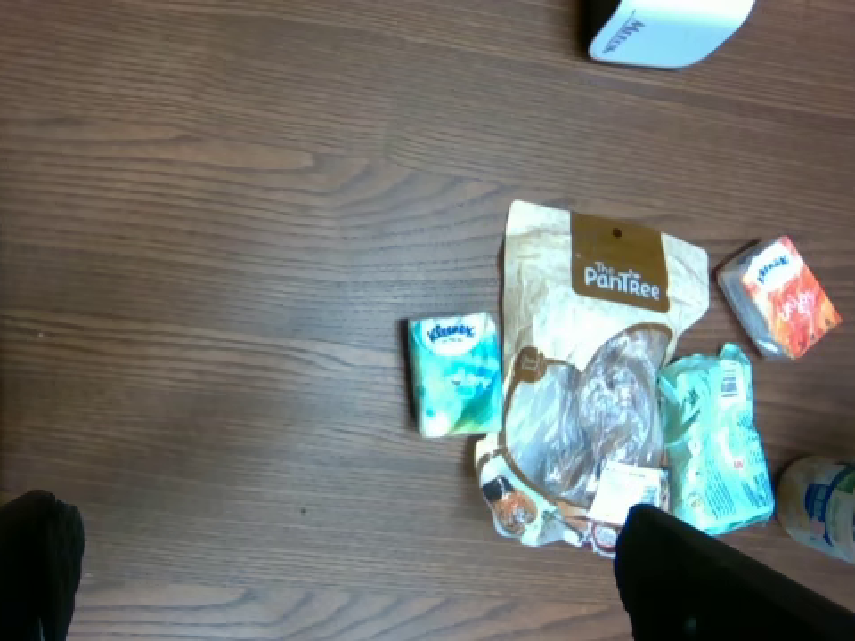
Input: In the camera's view, should the gripper head left or right to get from the white barcode scanner to the green-lidded jar?
Output: Right.
Input: Compared with the spot now at the image centre, does the green-lidded jar slip out of the picture later or earlier when the camera turns right?
Output: Later.
Input: To push the white barcode scanner away from the gripper, which side of it should your hand go on, right or left, as seen from the camera?
Output: Left.
Input: Which word, left or right, makes 'the teal packet at (722, 499) is not to the ___ of the gripper' true from the camera's view?
Output: Left.
